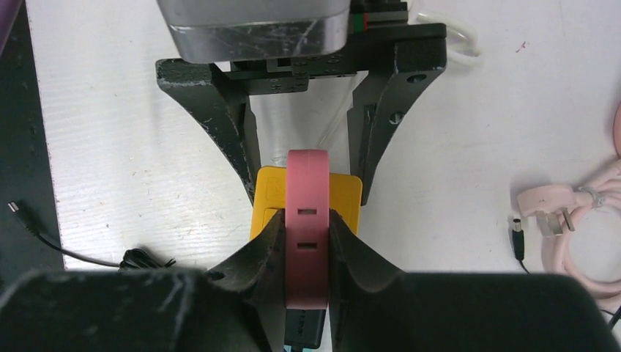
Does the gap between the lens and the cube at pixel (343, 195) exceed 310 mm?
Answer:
No
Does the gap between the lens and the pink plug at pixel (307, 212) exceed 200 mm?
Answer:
No
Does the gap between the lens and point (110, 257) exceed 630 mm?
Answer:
No
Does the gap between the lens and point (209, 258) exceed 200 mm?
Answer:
Yes
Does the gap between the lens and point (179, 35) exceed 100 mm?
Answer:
No
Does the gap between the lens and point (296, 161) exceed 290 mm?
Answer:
No
